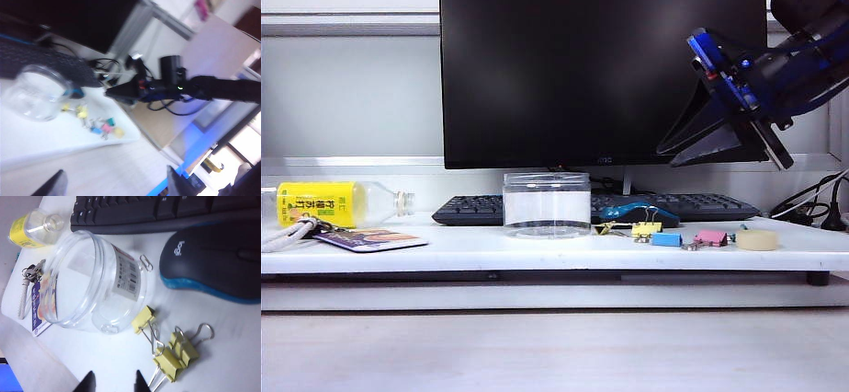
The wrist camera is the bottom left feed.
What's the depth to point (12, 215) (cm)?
Around 69.6 centimetres
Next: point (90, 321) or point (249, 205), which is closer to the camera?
Point (249, 205)
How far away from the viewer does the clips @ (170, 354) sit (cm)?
Around 16.7 centimetres
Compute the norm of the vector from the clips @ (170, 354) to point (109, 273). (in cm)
Around 8.7 centimetres
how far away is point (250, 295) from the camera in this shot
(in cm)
Around 12.9 centimetres
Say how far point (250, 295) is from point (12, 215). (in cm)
Around 78.5 centimetres
